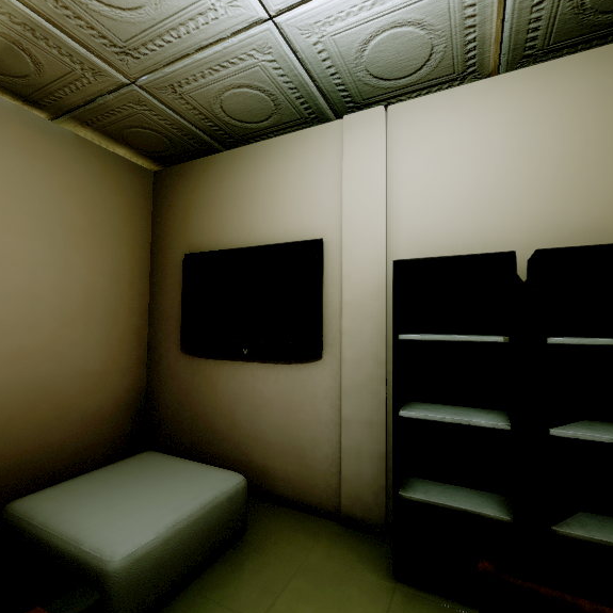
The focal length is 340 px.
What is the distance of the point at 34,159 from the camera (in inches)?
94.0

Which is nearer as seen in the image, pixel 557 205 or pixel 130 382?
pixel 557 205

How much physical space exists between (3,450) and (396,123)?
11.0 ft

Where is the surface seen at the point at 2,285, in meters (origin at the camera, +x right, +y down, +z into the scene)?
(-2.00, -0.14, 2.21)

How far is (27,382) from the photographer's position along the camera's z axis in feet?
7.62

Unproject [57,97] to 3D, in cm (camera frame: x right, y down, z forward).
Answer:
(-164, -138, 223)

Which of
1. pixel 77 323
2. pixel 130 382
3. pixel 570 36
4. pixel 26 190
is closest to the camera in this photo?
pixel 570 36

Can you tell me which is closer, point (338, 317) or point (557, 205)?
point (557, 205)

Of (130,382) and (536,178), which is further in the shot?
(130,382)

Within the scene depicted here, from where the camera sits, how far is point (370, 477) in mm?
2191

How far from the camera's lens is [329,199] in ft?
8.05

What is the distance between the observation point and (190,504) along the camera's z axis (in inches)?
69.6

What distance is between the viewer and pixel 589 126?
1.83m

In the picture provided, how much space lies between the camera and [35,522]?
63.0 inches

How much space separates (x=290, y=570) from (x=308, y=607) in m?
0.25

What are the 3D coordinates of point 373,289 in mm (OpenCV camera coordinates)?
(440, -112, 2251)

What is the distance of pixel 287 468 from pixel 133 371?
165 cm

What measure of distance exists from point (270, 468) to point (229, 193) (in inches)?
87.3

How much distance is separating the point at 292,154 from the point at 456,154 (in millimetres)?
1166

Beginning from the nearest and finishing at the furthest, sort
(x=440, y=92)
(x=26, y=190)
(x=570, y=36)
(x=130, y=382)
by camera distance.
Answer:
(x=570, y=36)
(x=440, y=92)
(x=26, y=190)
(x=130, y=382)

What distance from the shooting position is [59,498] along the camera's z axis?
1.79 meters

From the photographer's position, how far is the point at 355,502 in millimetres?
2223

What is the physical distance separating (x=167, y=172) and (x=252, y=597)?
3275mm
